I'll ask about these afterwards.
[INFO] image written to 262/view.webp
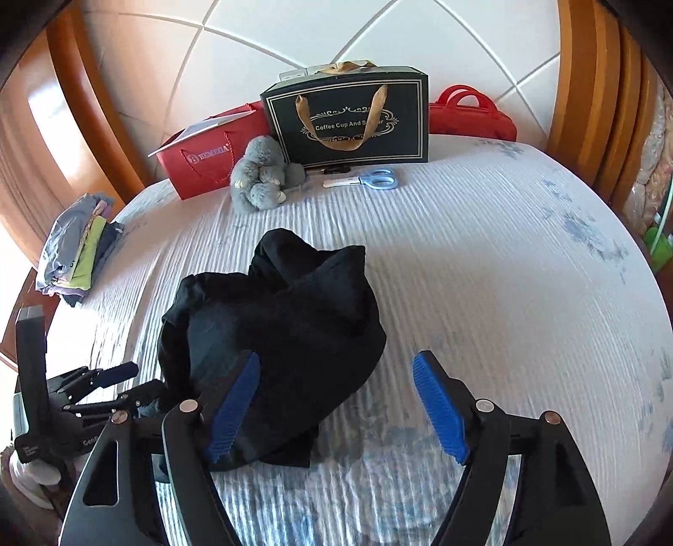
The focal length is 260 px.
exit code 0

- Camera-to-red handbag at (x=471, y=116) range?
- 491 mm
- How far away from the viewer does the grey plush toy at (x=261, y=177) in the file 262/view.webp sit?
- 391 mm
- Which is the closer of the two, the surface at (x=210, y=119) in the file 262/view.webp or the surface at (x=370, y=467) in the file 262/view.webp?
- The surface at (x=370, y=467) in the file 262/view.webp
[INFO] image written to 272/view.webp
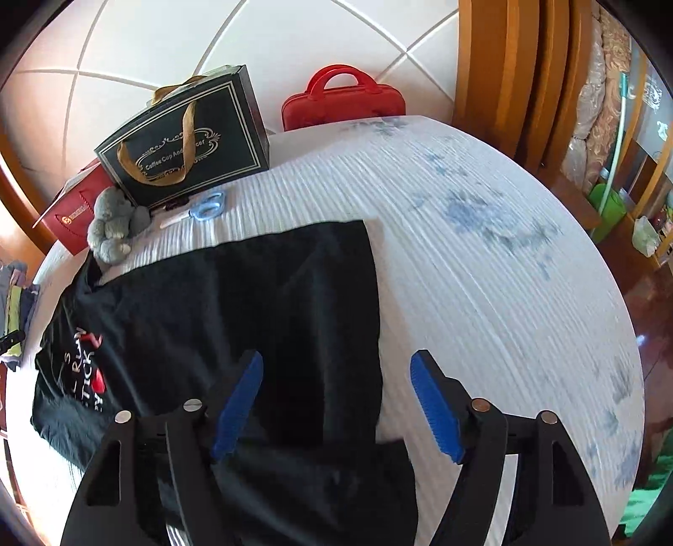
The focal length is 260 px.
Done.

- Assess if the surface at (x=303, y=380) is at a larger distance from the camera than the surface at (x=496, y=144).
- No
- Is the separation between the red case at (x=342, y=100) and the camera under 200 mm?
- No
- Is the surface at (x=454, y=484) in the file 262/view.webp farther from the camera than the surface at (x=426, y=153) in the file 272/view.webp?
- No
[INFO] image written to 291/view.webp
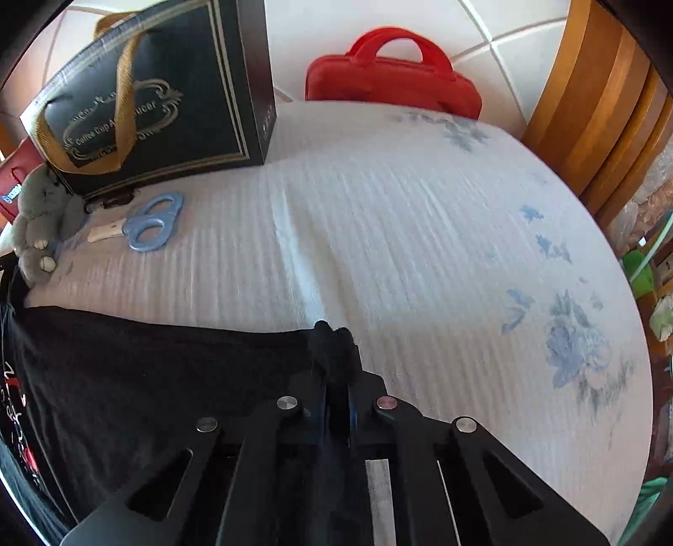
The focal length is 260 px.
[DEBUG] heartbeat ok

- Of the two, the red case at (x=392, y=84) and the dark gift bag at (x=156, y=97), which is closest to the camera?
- The dark gift bag
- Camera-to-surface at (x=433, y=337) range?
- 146 mm
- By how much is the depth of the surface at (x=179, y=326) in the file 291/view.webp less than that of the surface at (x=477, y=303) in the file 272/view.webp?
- 82 mm
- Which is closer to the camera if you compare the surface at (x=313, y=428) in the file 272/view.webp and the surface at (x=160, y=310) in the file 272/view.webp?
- The surface at (x=313, y=428) in the file 272/view.webp
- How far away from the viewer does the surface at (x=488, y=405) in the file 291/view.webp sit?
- 125 mm
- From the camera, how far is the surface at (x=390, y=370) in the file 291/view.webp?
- 138 mm
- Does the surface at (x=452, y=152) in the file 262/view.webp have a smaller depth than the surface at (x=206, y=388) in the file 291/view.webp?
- No
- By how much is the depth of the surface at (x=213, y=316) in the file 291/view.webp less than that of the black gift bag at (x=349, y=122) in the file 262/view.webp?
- 225 mm
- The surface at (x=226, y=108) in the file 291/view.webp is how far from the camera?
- 156 mm
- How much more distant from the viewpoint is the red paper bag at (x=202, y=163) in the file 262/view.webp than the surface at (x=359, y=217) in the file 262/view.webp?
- 72 mm
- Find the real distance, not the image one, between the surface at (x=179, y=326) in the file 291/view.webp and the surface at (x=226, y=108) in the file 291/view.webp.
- 167 mm
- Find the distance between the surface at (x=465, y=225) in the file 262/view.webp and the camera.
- 327 mm
